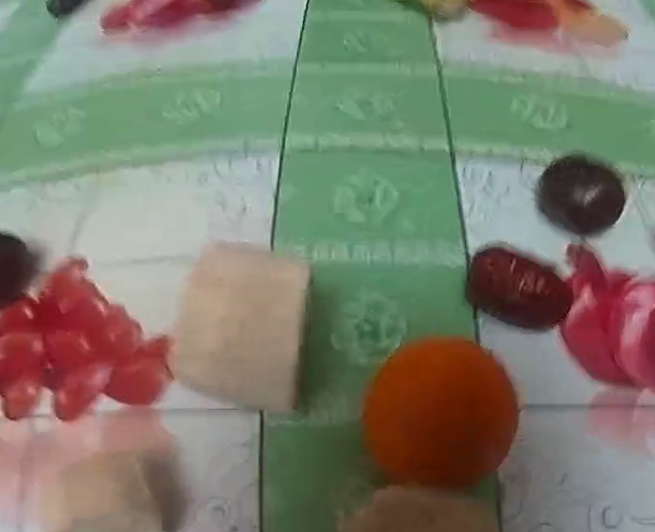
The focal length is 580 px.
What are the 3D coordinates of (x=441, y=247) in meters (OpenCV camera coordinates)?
(0.034, -0.006, 0.175)

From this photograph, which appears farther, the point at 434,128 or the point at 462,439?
the point at 434,128

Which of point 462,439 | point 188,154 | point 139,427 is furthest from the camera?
point 188,154

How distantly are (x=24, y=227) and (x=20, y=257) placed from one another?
0.030 meters

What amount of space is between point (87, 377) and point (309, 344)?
0.064 meters

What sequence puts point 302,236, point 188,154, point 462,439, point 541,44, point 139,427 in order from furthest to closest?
point 541,44 → point 188,154 → point 302,236 → point 139,427 → point 462,439

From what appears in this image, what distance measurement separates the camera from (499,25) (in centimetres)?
26.3

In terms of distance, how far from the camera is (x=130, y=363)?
0.154 meters

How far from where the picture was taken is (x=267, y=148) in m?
0.204

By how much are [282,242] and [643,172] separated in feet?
0.448

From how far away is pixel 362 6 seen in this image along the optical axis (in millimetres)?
272

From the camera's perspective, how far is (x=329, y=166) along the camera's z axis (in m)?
0.197

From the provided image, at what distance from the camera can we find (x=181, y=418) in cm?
14.4

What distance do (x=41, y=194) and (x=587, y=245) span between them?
192mm

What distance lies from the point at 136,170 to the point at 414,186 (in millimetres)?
97

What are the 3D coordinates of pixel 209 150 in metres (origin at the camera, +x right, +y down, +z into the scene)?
(-0.043, -0.043, 0.205)

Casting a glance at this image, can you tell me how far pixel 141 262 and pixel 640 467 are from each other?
0.157 meters

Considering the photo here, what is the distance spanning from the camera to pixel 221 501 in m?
0.131

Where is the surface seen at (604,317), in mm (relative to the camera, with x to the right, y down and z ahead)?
(82, 12, 159)

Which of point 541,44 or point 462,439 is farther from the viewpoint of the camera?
point 541,44

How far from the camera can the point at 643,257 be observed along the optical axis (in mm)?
174

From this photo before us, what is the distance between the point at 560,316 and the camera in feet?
0.493

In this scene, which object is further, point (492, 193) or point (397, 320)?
point (492, 193)
